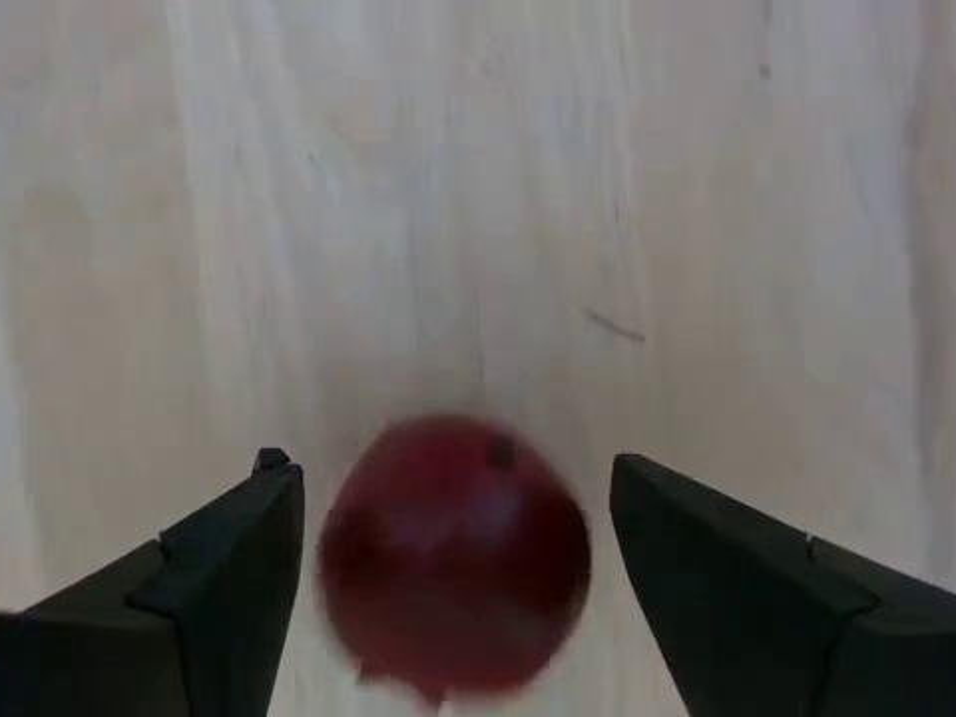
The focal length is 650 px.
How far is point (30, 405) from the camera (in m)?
0.141
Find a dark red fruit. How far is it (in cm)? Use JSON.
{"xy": [453, 554], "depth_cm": 9.7}
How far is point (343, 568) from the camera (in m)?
0.103
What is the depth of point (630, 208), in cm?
12.2
